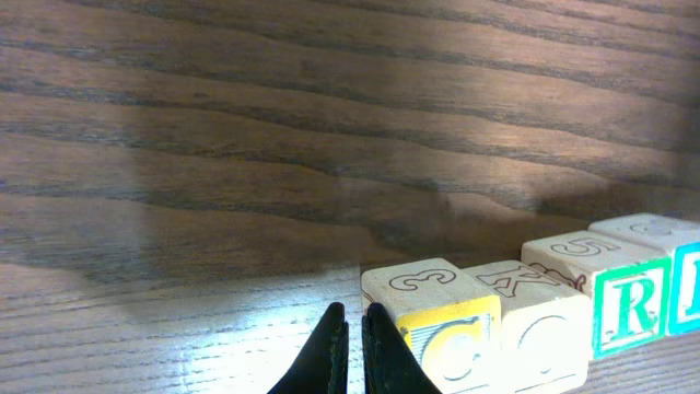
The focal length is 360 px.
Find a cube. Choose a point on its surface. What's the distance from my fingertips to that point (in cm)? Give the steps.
Where the fingertips would meet: at (348, 323), depth ≈ 9.5 cm
Cube: at (616, 269), depth ≈ 10.1 cm
Ahead = object depth − fingertip depth = 10.1 − 9.5 = 0.6 cm
Right of the fingertips ≈ 7.7 cm
Down from the fingertips ≈ -1.3 cm
Distance = √(ahead² + right² + down²) = √(0.6² + 7.7² + (-1.3)²) = 7.8 cm
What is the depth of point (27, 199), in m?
0.087
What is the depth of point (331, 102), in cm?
10.3
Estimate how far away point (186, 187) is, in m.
0.096
